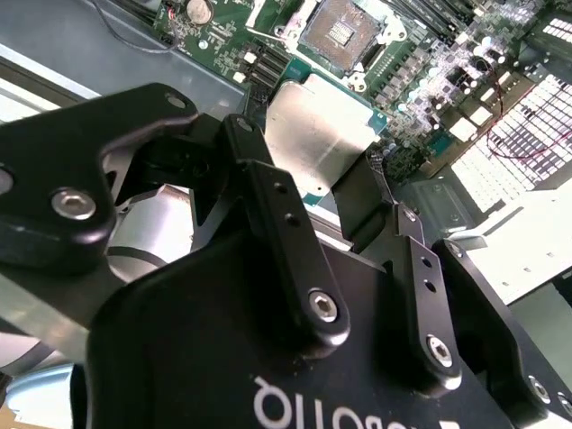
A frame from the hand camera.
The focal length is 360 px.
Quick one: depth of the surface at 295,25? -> 31 centimeters
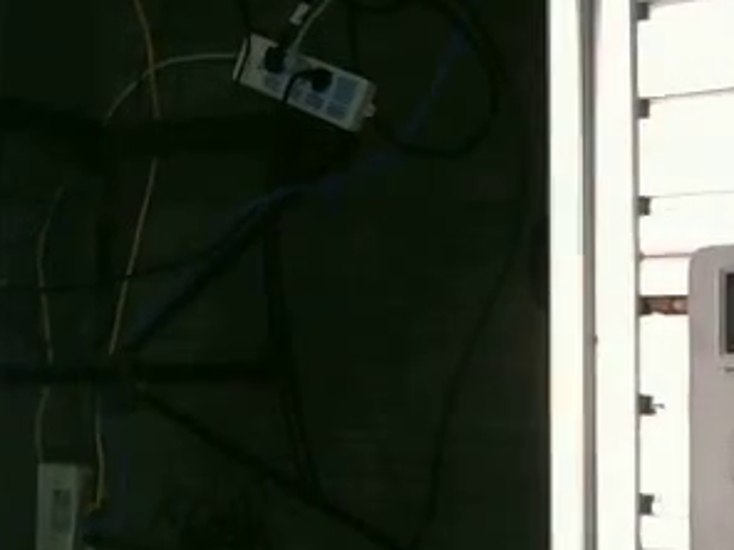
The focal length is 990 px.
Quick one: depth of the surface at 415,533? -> 125 centimeters
